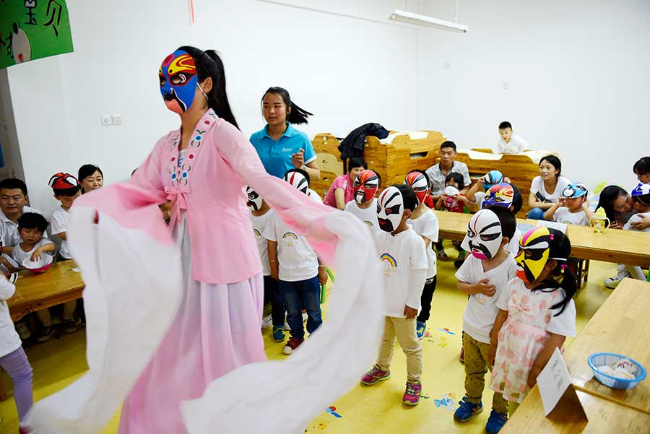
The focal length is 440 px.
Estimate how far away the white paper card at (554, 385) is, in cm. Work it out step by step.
Opposite edges: (557, 348), (545, 415)
True size ≈ 22.5 cm
Size in the image = √((557 − 545)² + (415 − 348)²) = 68 px
Distance from the camera = focal length × true size ÷ size in the image = 440 × 22.5 ÷ 68 = 145.6 cm
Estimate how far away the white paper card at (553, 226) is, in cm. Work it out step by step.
Opposite edges: (537, 221), (566, 230)
True size ≈ 25.1 cm
Size in the image = √((566 − 537)² + (230 − 221)²) = 30 px
Distance from the camera = focal length × true size ÷ size in the image = 440 × 25.1 ÷ 30 = 368.1 cm
